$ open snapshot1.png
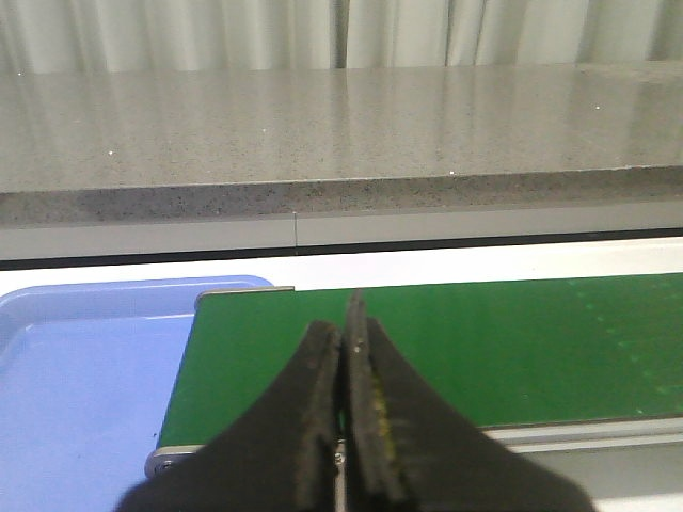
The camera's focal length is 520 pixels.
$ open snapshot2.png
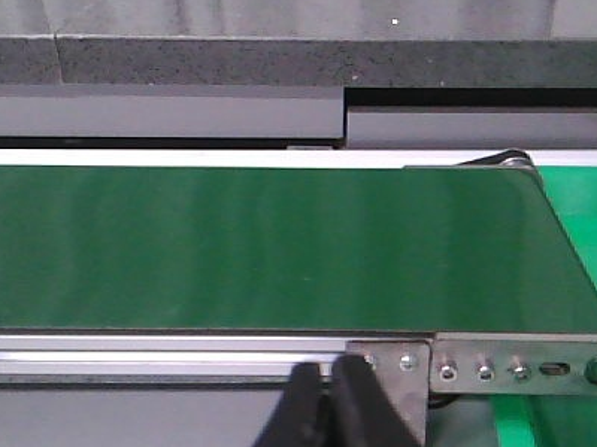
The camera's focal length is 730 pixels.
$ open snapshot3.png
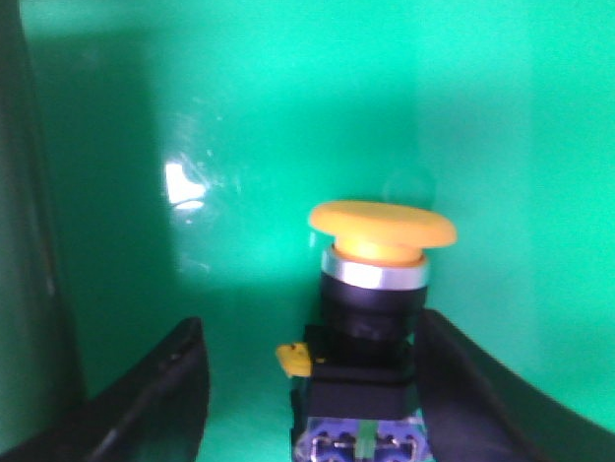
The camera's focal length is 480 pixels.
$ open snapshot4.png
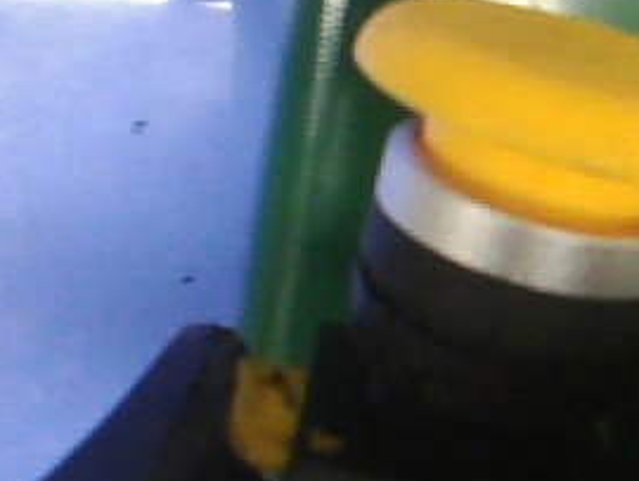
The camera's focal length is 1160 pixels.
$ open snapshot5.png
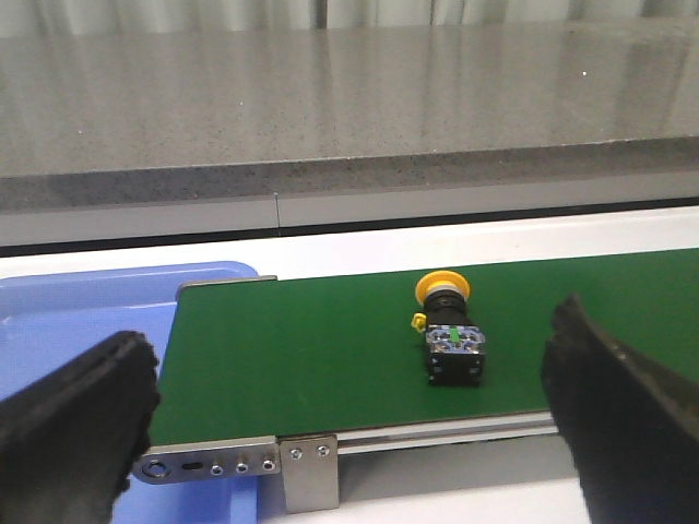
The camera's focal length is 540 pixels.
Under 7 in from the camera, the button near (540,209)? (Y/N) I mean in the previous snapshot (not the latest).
Y

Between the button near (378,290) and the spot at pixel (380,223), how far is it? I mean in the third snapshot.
0.6 in

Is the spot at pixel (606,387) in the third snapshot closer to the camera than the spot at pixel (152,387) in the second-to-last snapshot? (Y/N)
N

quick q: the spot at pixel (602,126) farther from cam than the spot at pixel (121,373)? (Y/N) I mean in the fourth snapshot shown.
N

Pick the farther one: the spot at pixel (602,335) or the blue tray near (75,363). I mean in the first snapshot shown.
The blue tray near (75,363)

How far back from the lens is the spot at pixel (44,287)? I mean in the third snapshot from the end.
3.4 in

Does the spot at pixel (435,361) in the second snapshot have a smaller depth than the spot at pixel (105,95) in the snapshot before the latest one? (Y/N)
N

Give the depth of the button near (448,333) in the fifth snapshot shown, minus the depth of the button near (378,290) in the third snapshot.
8.8 in

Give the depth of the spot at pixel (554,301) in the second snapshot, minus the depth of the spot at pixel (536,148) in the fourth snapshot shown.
7.8 in

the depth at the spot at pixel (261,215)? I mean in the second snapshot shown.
14.8 in

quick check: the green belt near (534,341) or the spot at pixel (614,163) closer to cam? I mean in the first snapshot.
The green belt near (534,341)

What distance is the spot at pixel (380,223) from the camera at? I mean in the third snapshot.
4.6 in

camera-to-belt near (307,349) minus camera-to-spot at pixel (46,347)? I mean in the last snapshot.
-3.8 in

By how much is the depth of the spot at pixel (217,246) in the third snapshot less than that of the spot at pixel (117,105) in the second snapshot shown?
18.9 in

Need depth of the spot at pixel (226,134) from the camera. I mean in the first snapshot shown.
28.1 in

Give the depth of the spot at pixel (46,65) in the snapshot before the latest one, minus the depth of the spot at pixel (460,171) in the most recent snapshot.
-15.0 in

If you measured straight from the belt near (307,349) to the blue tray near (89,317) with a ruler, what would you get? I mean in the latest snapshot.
9.7 in

